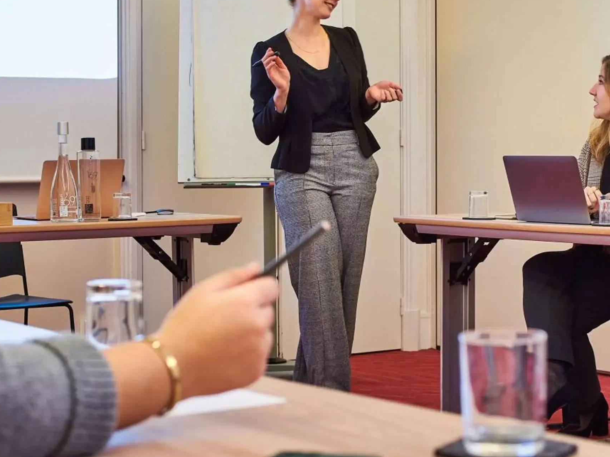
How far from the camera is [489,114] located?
5633 millimetres

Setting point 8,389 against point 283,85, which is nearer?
point 8,389

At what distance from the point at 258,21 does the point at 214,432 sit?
4330 millimetres

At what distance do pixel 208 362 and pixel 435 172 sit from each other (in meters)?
5.14

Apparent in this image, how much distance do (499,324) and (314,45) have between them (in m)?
2.14

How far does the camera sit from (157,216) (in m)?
4.03

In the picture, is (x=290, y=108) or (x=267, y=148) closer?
(x=290, y=108)

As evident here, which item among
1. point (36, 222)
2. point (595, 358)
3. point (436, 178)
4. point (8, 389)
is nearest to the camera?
point (8, 389)

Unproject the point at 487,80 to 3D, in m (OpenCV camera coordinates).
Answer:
(0.91, -0.74, 5.64)

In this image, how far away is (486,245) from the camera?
11.4ft

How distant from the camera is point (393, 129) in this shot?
5.73 meters

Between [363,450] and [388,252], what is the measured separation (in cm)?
495

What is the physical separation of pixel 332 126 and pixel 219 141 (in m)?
1.12

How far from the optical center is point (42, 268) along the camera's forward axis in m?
4.95

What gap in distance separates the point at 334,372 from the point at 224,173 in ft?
4.43

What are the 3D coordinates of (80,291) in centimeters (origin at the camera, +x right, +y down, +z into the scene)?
(-101, 28, 506)

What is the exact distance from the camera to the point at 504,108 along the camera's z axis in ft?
18.2

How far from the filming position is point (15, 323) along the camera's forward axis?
4.62ft

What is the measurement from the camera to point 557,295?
3529 mm

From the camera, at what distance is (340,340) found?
4.00 metres

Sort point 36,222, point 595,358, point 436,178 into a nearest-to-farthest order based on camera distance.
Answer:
point 36,222 → point 595,358 → point 436,178

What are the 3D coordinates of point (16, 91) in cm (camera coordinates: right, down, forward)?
(-123, -59, 480)

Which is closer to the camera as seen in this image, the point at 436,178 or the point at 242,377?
the point at 242,377
